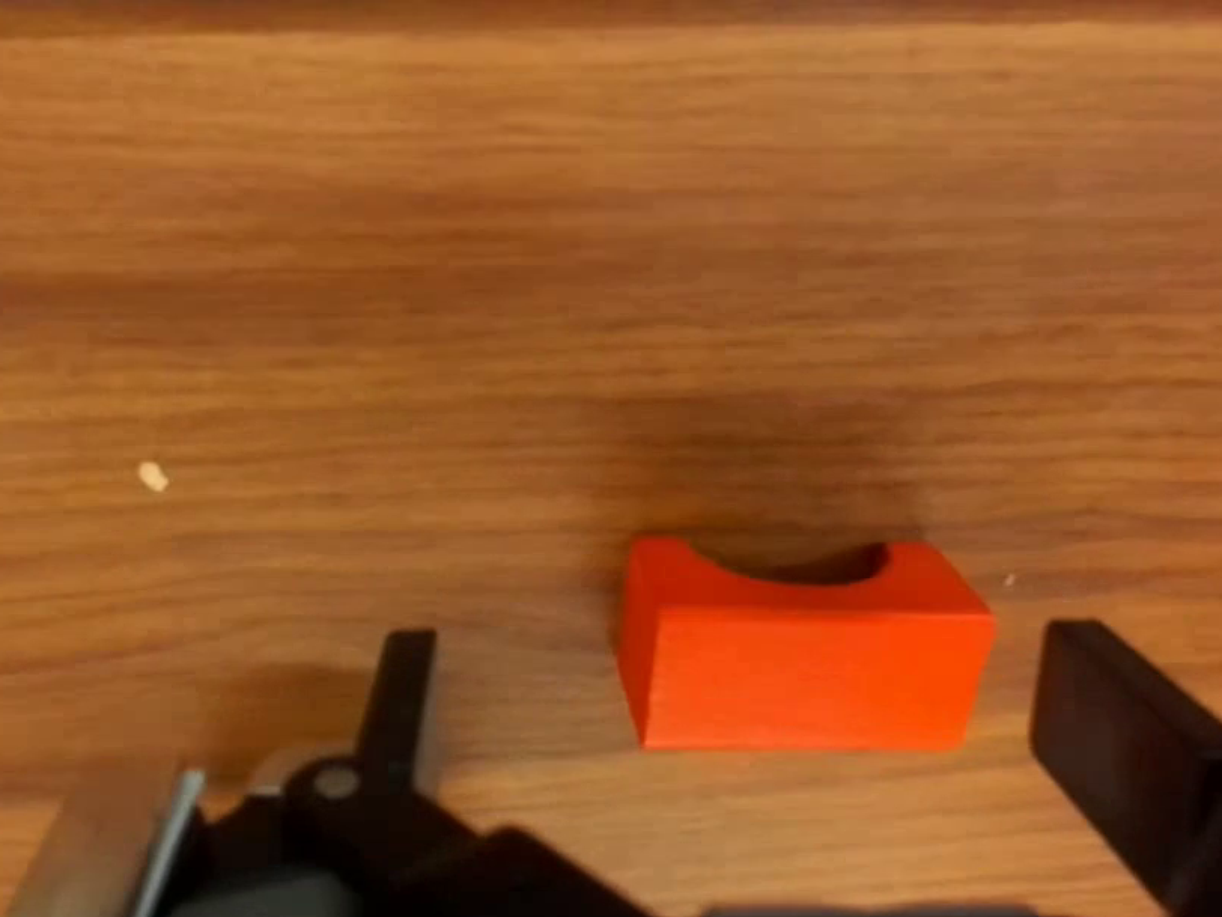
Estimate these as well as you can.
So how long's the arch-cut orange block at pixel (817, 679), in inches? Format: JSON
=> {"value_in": 2.5}
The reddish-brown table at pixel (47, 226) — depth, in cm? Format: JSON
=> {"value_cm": 17.5}
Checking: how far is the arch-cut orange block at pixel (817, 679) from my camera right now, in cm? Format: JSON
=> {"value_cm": 18.5}
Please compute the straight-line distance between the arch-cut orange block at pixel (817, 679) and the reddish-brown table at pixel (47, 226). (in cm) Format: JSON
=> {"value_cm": 14.4}
